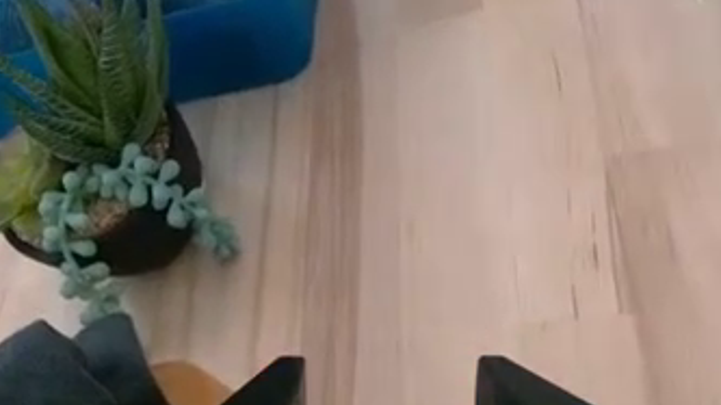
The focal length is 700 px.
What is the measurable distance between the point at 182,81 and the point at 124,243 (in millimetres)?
118

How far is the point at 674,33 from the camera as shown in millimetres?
339

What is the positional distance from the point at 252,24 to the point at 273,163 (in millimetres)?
70

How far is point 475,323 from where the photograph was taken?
0.966ft

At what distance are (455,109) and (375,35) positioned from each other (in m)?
0.073

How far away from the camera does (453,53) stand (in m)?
0.373

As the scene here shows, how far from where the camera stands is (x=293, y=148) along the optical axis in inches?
14.69

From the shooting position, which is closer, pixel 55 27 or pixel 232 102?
pixel 55 27

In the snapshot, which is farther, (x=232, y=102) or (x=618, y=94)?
(x=232, y=102)

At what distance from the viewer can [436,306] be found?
0.996 ft

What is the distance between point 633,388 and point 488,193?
10.6 centimetres

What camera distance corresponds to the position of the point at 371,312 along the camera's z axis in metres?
0.311

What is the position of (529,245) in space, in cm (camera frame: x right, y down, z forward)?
(7.2, 1.9, 30.5)

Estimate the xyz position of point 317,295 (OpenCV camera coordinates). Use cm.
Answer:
(-2.1, 4.4, 32.4)

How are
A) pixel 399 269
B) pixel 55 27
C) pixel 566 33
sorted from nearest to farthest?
pixel 55 27
pixel 399 269
pixel 566 33

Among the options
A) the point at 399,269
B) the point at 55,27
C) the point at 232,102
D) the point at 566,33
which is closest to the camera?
the point at 55,27

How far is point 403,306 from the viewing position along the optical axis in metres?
0.308

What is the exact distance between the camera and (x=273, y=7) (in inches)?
13.82

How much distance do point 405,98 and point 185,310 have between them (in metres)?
0.155

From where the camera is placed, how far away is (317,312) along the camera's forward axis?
319 millimetres

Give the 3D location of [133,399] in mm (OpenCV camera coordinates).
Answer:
(-68, 59, 202)

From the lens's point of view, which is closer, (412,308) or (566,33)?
(412,308)
